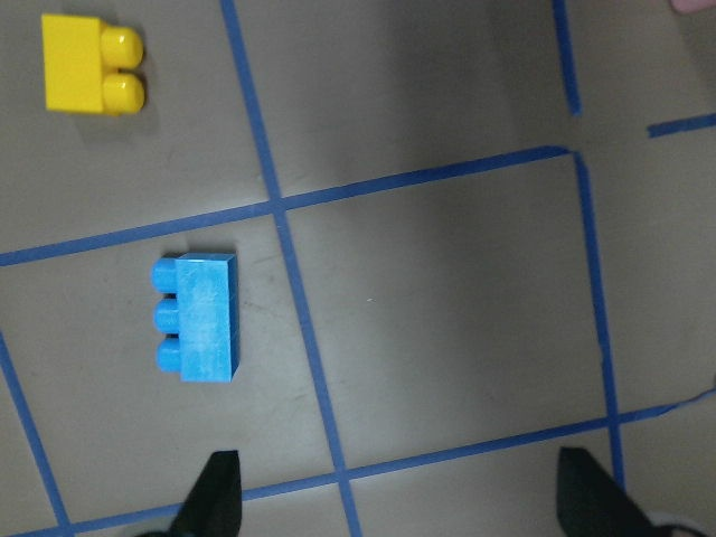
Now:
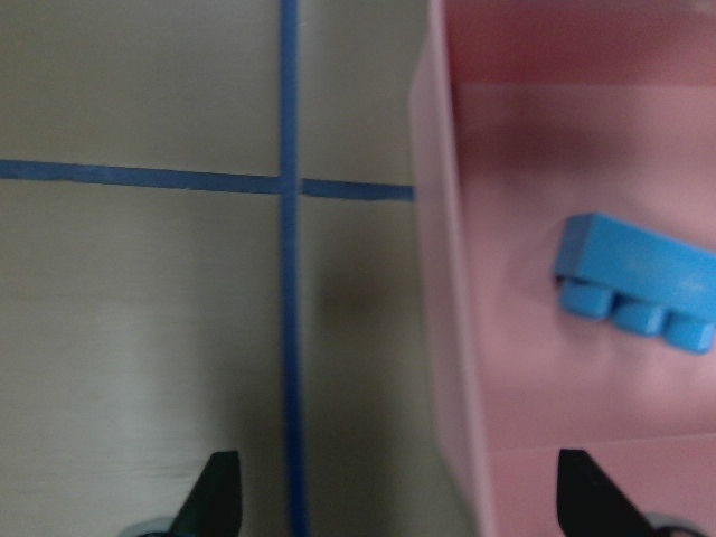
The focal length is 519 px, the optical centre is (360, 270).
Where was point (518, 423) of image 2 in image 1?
out of view
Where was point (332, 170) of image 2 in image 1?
out of view
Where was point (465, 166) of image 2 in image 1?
out of view
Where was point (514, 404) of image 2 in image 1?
out of view
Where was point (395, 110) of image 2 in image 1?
out of view
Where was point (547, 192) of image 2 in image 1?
out of view
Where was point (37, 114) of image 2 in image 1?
out of view
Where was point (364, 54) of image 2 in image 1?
out of view
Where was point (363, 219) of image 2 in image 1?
out of view
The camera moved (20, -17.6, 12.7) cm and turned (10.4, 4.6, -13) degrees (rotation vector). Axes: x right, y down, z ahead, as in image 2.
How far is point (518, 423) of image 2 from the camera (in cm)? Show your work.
In image 1: out of view, so can't triangulate
Depth by eye ≈ 30.9 cm
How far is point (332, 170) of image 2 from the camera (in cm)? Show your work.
In image 1: out of view, so can't triangulate
Depth by eye ≈ 29.5 cm
